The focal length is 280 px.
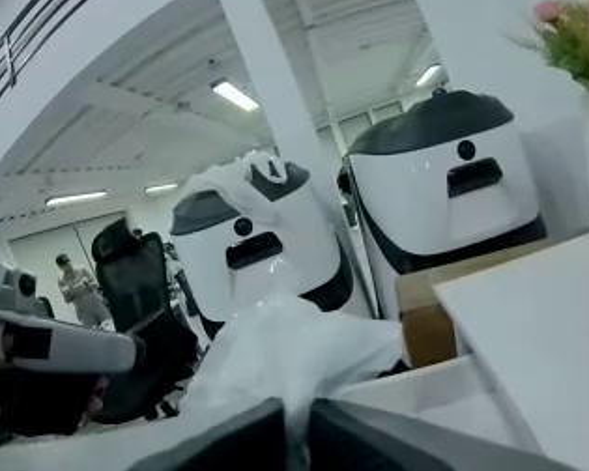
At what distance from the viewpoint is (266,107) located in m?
1.521

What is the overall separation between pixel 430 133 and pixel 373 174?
0.676 feet

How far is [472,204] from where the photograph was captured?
0.711m

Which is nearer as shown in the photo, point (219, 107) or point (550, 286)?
point (550, 286)

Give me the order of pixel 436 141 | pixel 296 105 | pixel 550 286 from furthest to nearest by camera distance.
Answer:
1. pixel 296 105
2. pixel 436 141
3. pixel 550 286

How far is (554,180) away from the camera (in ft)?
2.573

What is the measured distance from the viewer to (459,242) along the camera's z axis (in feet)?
2.378

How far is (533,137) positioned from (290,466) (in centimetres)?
124.1

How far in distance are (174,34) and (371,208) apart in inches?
95.48

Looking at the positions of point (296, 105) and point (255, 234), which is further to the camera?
point (296, 105)

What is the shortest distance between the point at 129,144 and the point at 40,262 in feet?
9.115

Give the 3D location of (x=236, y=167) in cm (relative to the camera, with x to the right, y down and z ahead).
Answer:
(-17.3, -20.5, 82.8)

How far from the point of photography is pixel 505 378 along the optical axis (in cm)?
19.1

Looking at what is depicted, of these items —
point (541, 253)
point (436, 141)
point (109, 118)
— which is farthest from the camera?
point (109, 118)

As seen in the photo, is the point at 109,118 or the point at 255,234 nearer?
the point at 255,234

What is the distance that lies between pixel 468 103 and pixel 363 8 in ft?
9.719

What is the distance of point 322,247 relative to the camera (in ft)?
2.875

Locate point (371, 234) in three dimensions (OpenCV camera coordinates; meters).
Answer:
(0.266, -0.005, 0.957)

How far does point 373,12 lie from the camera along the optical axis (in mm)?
2793

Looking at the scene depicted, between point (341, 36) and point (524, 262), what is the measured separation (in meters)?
3.865

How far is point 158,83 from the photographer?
2.700 metres

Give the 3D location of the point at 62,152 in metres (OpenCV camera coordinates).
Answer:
(-2.967, -1.125, 2.992)

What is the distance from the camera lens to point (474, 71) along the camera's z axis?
1074mm
